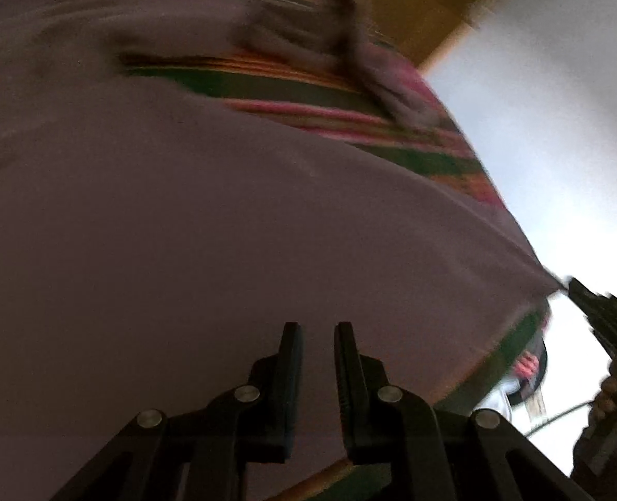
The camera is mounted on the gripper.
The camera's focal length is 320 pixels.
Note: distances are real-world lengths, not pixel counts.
Measured point to point, the spot at pixel (x=89, y=227) and the spot at pixel (x=289, y=217) are 11 cm apart.
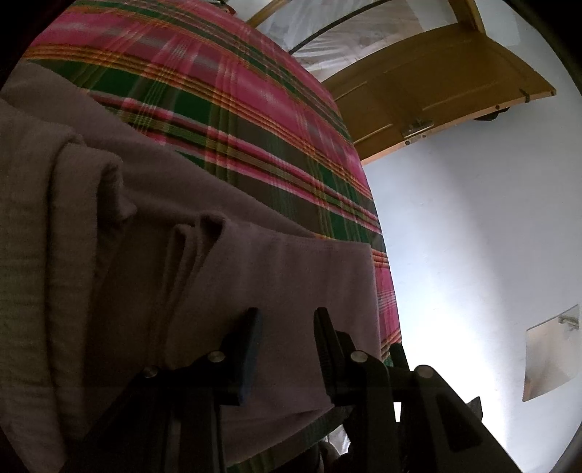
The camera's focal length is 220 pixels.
Measured point to point, the spot at pixel (x=419, y=314) and the spot at pixel (x=182, y=320) are 120 cm apart.
